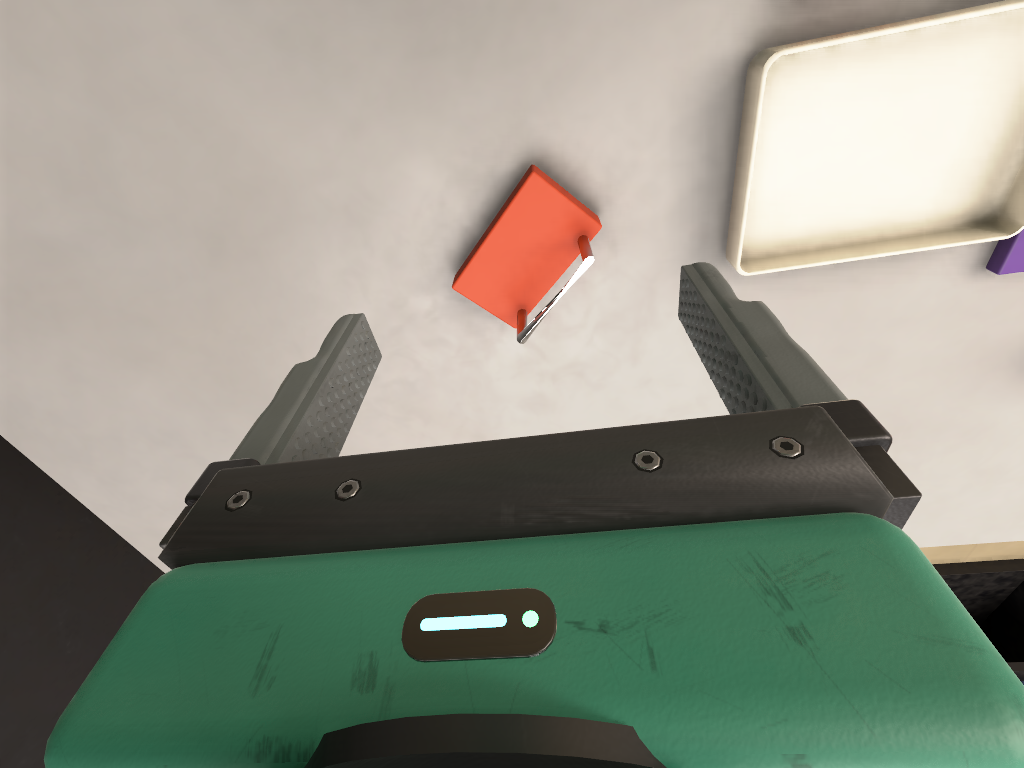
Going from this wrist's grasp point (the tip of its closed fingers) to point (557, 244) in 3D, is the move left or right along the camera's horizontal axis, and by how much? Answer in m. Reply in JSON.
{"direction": "right", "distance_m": 0.028}

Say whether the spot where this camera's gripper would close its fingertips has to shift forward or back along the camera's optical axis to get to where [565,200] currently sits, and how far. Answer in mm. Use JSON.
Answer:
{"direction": "forward", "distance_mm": 130}

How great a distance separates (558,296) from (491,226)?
0.070m

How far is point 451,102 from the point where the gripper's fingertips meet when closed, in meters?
0.194

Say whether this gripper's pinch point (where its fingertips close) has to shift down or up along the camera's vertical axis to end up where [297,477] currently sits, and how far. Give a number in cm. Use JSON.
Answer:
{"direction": "down", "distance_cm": 4.2}

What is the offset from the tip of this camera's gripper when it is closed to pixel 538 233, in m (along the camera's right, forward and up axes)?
(0.015, 0.144, 0.077)

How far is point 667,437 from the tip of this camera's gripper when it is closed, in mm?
97

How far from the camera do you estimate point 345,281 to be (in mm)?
356

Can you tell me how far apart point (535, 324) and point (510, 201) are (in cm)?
8.2

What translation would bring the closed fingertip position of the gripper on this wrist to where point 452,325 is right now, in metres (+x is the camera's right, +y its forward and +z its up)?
(-0.053, 0.215, 0.024)

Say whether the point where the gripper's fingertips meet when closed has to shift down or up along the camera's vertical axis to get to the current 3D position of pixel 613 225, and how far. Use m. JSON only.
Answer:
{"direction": "up", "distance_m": 0.088}

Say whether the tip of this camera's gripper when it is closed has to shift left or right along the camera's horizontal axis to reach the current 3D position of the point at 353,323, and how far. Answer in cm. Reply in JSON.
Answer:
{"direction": "left", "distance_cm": 5.8}

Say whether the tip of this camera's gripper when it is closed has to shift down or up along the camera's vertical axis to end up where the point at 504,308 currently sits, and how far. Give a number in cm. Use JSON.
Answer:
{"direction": "up", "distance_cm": 3.2}

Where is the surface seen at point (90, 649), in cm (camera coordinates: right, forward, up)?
(-78.0, 83.5, -49.1)

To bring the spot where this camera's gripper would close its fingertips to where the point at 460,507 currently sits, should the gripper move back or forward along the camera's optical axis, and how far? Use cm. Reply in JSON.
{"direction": "back", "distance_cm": 9.2}

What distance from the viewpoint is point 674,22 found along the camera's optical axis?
25.4 cm

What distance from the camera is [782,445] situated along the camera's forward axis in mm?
69

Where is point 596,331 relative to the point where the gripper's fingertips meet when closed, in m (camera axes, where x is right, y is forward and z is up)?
(0.068, 0.215, 0.019)

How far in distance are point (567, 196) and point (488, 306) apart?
0.096 m

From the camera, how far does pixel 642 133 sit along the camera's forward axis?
0.288m
